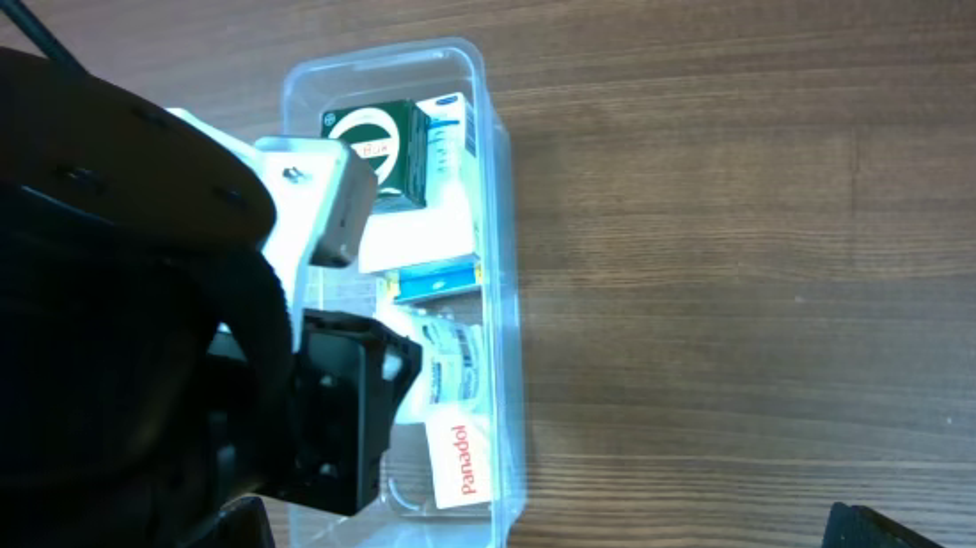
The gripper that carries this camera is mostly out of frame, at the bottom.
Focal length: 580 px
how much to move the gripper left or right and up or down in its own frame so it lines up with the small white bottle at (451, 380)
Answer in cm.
left: 7.4, down: 12.3
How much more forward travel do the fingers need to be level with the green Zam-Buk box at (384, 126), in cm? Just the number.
28.7
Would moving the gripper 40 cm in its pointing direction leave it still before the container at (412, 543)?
no
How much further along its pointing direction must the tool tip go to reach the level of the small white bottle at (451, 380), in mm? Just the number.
254
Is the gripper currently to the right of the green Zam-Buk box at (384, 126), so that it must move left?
yes
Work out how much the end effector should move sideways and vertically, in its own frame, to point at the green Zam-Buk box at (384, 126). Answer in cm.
left: 10.8, up: 3.3
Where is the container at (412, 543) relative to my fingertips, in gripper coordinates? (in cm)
left: 9.8, down: 21.5, forward: 20.3
